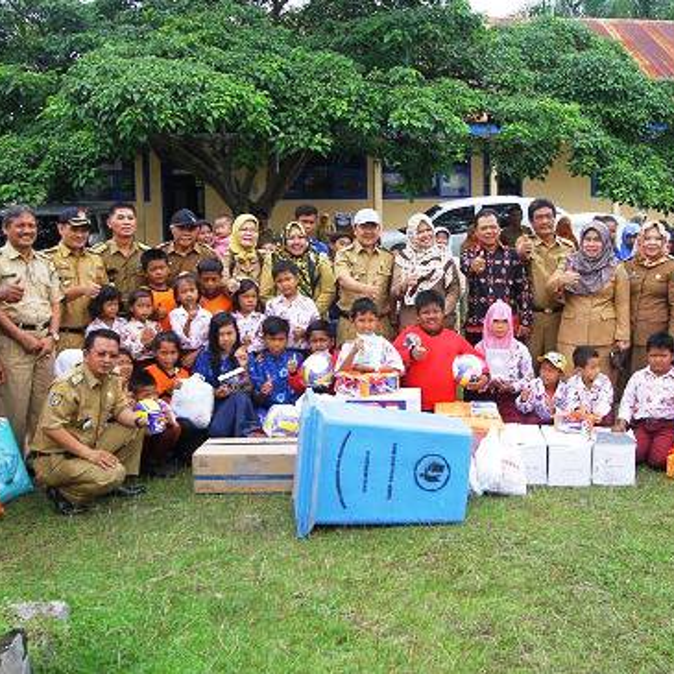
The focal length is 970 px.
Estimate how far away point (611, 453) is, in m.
6.059
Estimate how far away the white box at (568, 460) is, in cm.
605.5
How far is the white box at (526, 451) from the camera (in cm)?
604.7
